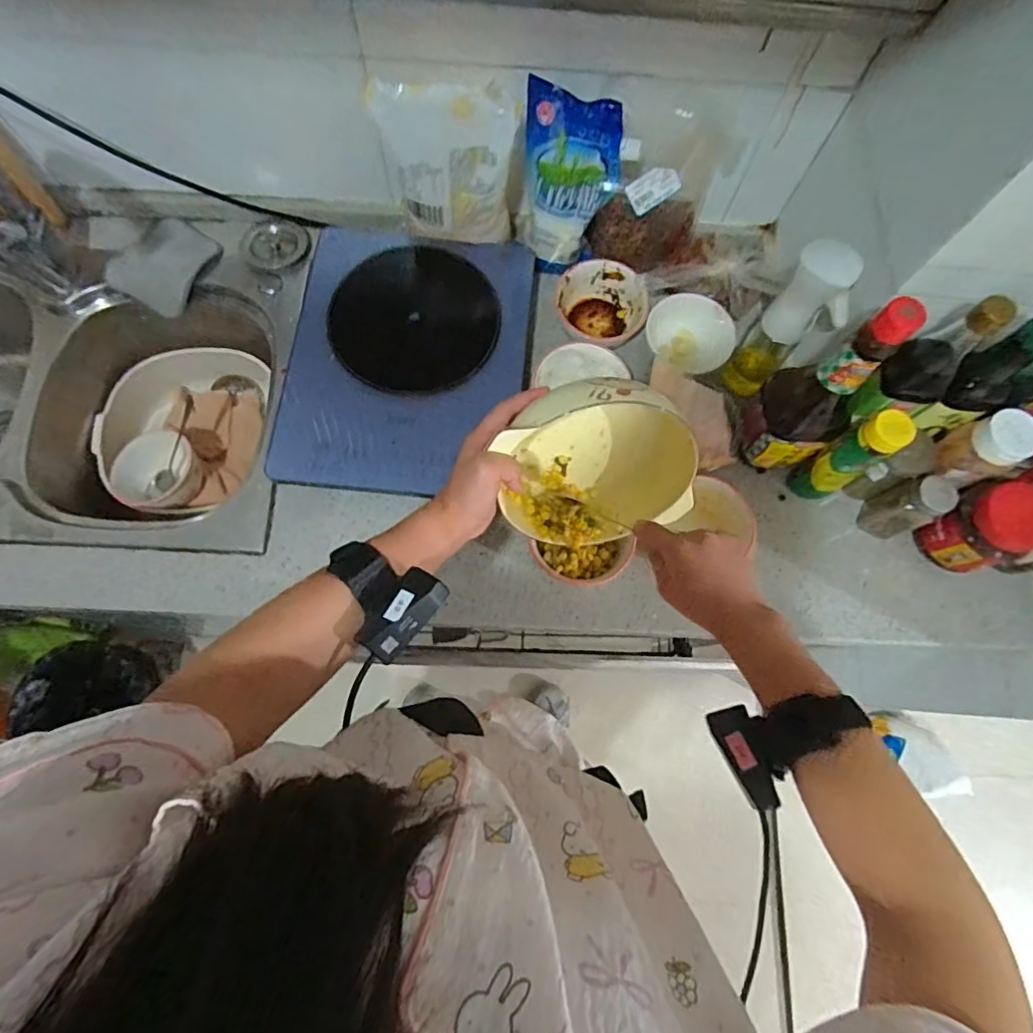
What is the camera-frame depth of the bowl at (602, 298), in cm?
73.2
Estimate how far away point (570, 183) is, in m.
0.629
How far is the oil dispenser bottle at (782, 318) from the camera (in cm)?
63.3
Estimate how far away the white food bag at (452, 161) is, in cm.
64.4
